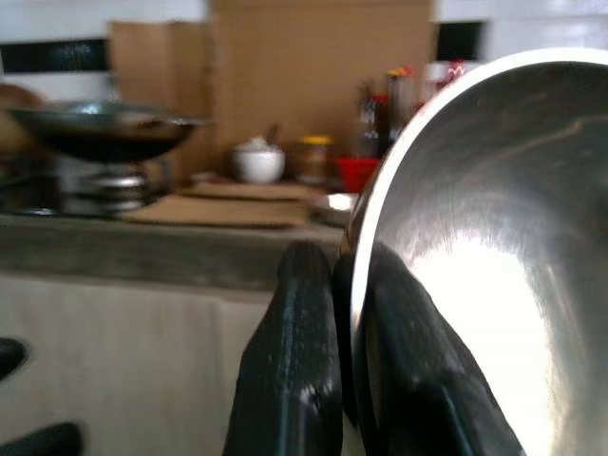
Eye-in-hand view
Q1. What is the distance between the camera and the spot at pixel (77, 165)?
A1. 79.9 cm

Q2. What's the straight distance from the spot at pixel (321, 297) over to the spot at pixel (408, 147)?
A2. 3.9 cm

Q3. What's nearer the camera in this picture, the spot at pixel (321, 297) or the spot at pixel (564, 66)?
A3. the spot at pixel (321, 297)

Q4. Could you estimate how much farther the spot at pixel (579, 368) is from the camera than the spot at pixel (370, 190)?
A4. 5.0 cm

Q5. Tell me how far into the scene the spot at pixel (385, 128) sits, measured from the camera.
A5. 81.5 cm

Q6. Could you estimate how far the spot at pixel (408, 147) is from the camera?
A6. 8.3 cm

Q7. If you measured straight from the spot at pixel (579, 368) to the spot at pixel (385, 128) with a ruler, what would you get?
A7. 73.3 cm

